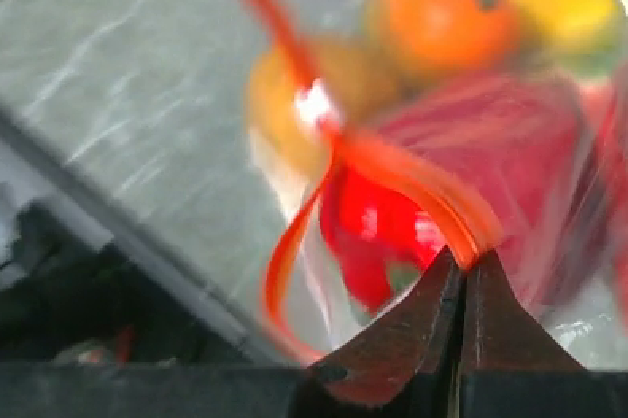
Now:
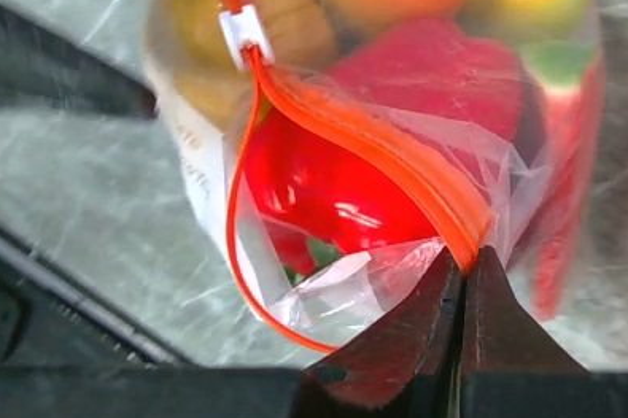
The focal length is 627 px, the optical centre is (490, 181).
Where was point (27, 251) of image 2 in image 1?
[205, 292]
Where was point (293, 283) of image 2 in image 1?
out of view
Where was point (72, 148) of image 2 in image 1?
[258, 200]
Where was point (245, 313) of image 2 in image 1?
hidden
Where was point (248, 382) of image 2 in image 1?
on the gripper
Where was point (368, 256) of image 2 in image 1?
out of view
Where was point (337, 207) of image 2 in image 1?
moved
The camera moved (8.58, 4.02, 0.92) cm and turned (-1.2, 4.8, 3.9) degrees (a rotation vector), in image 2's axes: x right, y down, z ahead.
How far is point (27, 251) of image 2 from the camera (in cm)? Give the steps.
In image 1: (205, 292)
Lens distortion: too large to triangulate
Depth by eye ≈ 45.7 cm
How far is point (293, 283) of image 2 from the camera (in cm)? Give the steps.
In image 1: out of view, so can't triangulate
Depth by eye ≈ 16.9 cm
